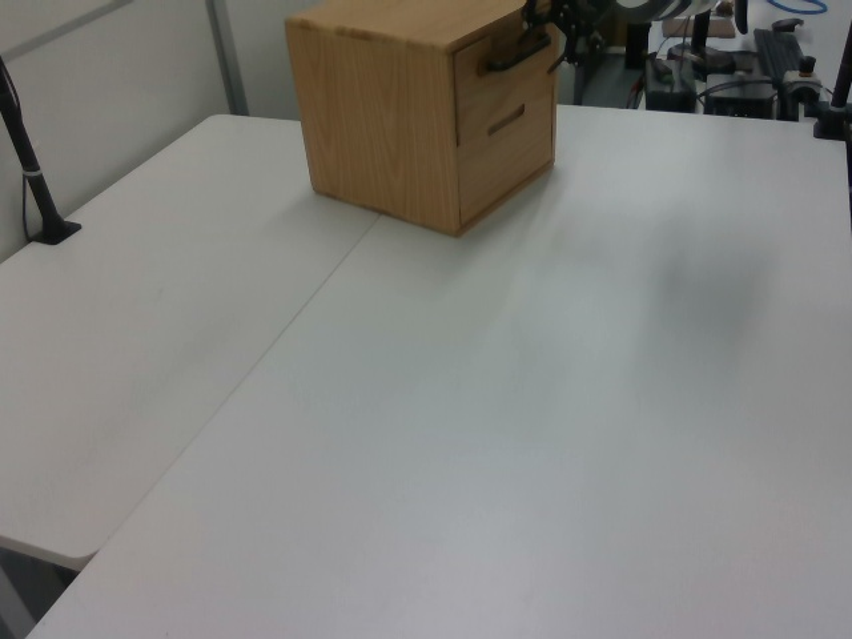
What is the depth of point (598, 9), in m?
1.210
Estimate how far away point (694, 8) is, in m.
1.090
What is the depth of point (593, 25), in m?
1.255
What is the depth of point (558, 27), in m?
1.282
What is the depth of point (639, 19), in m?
1.062
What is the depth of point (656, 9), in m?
1.039
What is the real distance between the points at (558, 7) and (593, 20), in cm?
6.3
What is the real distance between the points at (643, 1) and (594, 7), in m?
0.182
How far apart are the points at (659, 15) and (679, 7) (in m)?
0.032
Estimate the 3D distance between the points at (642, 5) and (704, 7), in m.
0.124
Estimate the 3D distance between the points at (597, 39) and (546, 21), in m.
0.084
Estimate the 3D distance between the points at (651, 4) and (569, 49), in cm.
27.2
